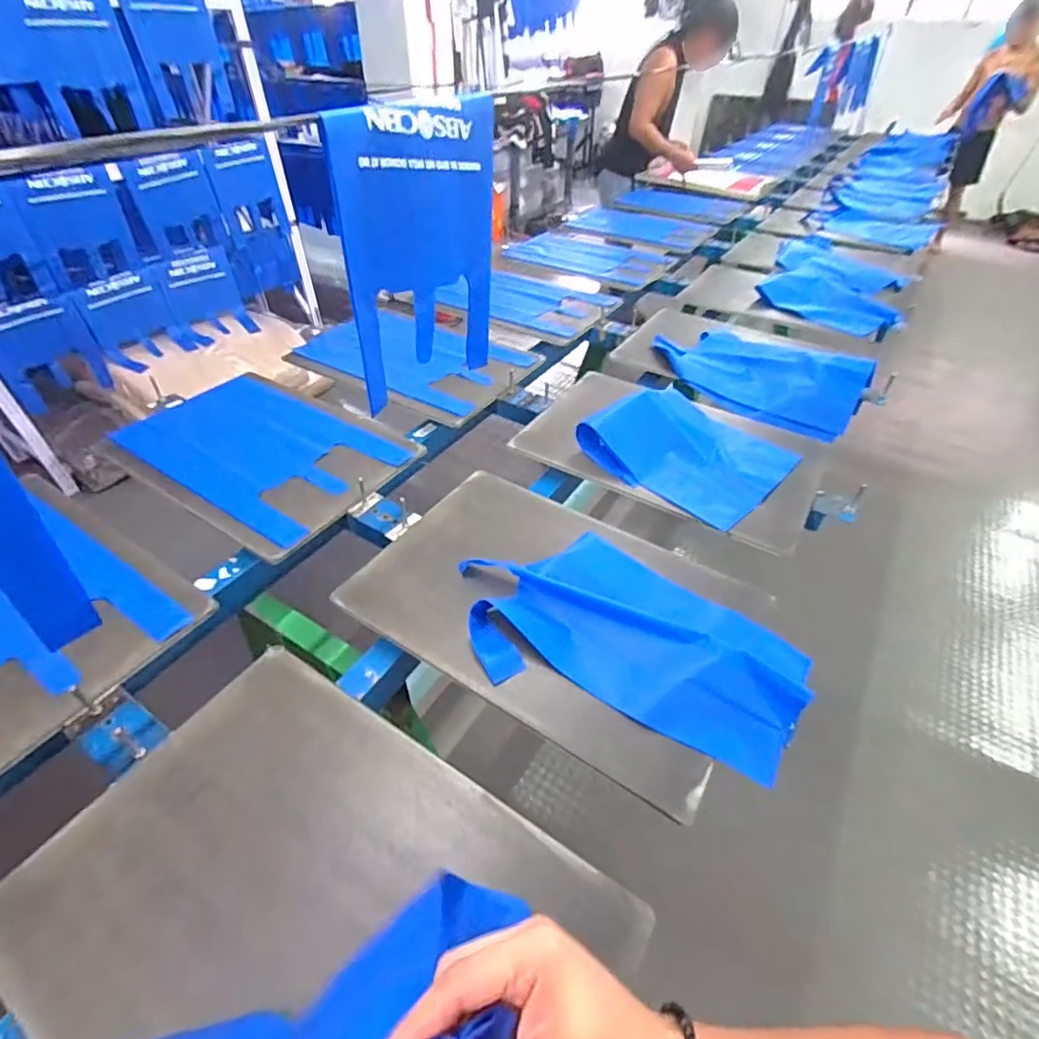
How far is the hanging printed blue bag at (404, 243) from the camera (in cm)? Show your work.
Edges: (325, 111), (379, 413)
Real size: about 47.3 cm
Apparent size = sqrt((379 - 325)^2 + (413 - 111)^2) = 307 px
Focal length: about 540 px
Depth = focal length * real size / apparent size = 540 * 47.3 / 307 = 83.2 cm
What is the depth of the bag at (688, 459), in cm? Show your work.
Edges: (600, 410), (767, 498)
Real size: about 39.0 cm
Apparent size = sqrt((767 - 600)^2 + (498 - 410)^2) = 189 px
Depth = focal length * real size / apparent size = 540 * 39.0 / 189 = 111.4 cm
